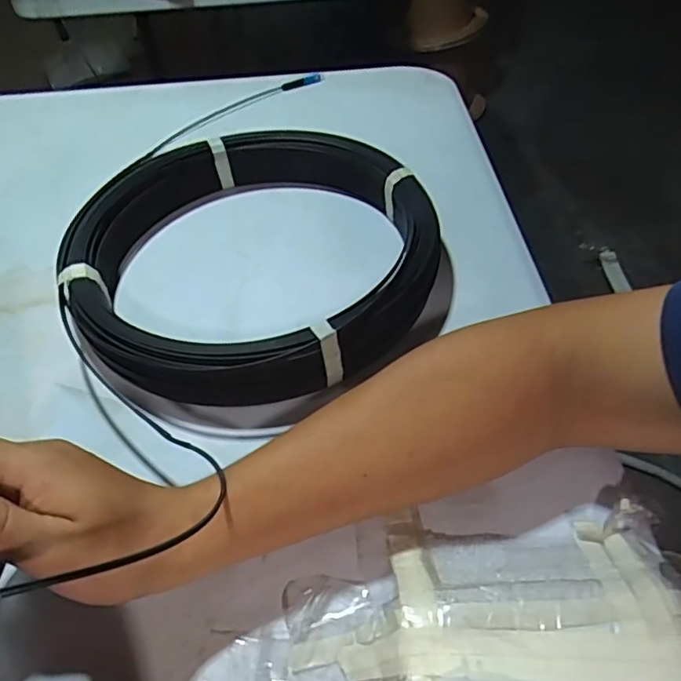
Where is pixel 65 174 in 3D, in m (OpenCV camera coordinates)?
(-0.303, -0.183, 0.622)

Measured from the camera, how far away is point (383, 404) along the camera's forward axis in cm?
30.7

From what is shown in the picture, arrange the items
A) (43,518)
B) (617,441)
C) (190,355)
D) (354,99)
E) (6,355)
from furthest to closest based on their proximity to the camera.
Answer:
(354,99) > (6,355) > (190,355) > (617,441) > (43,518)

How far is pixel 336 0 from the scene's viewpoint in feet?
3.444

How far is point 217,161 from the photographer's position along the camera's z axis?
0.546 meters

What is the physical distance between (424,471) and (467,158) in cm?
38.6

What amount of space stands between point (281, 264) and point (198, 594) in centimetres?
28.9

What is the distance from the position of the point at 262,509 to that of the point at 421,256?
233mm

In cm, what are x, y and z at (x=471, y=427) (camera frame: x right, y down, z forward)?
(6.9, 4.6, 29.8)

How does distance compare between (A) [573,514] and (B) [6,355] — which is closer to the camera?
(A) [573,514]

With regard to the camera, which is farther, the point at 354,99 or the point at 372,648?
the point at 354,99

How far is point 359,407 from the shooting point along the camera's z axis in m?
0.310

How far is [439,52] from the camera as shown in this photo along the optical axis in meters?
1.781

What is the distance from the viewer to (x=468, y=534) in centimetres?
32.9

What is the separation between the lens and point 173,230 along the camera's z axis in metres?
0.529

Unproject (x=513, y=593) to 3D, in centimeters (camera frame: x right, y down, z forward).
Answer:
(8.6, 12.5, 28.0)

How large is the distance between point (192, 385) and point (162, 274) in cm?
14.7

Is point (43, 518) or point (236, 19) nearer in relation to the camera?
point (43, 518)

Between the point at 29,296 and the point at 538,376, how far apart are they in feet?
1.371

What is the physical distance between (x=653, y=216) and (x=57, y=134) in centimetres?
154.3

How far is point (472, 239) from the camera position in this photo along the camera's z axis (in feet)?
1.703

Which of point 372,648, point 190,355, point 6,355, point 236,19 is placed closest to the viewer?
point 372,648

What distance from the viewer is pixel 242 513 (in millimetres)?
287
